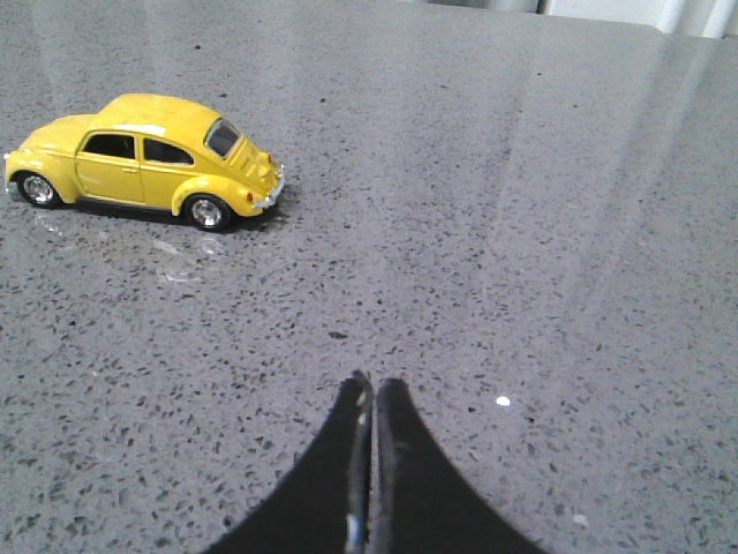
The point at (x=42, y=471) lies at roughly 14.4 cm from the camera.
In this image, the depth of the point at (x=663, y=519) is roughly 14.9 cm.
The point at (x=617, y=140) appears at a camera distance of 35.0 cm.
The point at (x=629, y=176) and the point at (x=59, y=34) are 40.0 cm apart.
